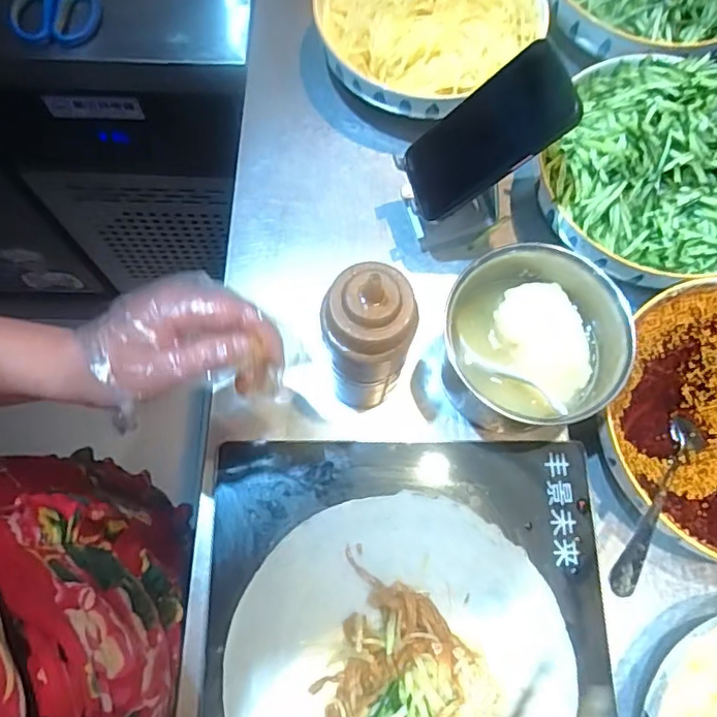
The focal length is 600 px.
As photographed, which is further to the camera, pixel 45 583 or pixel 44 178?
pixel 44 178

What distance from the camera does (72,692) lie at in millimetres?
326

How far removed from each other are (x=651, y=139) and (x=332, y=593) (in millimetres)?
441

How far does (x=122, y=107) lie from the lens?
0.70 metres

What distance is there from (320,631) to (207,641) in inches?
3.36

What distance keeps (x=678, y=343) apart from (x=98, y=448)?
0.62 m

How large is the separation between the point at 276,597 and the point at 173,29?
57.4cm

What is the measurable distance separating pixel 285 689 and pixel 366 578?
0.10 metres

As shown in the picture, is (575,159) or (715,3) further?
(715,3)

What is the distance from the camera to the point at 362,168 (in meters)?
0.60

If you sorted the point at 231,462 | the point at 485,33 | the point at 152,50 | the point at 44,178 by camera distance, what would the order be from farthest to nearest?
the point at 44,178 → the point at 152,50 → the point at 485,33 → the point at 231,462

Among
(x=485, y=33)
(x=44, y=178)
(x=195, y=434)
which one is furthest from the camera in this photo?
(x=44, y=178)

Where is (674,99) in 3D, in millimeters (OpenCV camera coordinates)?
(263, -216, 502)

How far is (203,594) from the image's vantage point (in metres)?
0.47

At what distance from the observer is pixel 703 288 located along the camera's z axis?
504 mm

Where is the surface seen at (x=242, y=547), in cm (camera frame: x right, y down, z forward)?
(-9.1, 14.7, 46.9)

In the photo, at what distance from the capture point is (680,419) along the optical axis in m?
0.47

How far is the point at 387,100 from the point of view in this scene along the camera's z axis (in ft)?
1.85

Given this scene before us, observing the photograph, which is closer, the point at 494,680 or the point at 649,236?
the point at 494,680

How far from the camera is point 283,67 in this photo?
25.07 inches

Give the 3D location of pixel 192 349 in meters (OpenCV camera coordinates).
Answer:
(-0.093, -0.005, 0.336)

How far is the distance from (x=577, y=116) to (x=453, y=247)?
0.567 feet

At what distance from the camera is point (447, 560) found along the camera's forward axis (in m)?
0.46
